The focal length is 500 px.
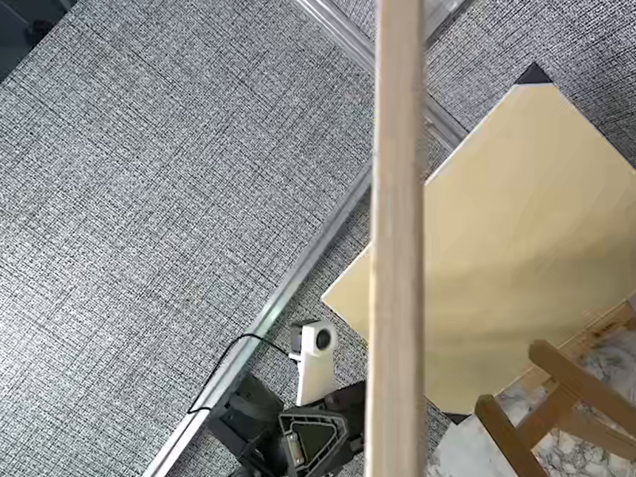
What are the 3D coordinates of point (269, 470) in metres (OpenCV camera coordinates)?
(-0.048, 0.239, 0.563)

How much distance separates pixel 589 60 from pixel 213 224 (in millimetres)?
663

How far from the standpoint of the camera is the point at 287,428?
506mm

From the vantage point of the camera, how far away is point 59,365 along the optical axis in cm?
88.4

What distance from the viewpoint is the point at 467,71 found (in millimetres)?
811

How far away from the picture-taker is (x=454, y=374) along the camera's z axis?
0.77 metres

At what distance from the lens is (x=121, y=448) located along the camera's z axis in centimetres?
89.2

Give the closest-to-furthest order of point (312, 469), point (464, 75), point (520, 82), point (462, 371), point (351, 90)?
point (312, 469), point (520, 82), point (462, 371), point (464, 75), point (351, 90)

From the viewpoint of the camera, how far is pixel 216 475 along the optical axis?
925mm

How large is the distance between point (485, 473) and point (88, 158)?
2.684 ft

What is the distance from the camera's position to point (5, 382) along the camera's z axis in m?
0.87

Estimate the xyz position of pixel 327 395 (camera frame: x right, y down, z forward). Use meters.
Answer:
(0.014, 0.153, 0.523)

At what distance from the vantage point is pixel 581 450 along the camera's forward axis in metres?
0.61

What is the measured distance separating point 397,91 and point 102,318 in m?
0.91

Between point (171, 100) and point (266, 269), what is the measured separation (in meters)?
0.33

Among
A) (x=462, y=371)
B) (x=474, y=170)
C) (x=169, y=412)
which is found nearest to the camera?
(x=474, y=170)

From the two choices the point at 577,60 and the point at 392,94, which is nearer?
the point at 392,94

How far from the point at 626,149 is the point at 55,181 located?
0.90m

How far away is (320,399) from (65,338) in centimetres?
54.7

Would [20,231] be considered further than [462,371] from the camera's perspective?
Yes

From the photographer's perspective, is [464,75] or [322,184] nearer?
[464,75]

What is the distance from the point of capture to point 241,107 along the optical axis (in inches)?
37.64

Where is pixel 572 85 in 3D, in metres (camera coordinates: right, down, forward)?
(0.362, -0.203, 0.651)
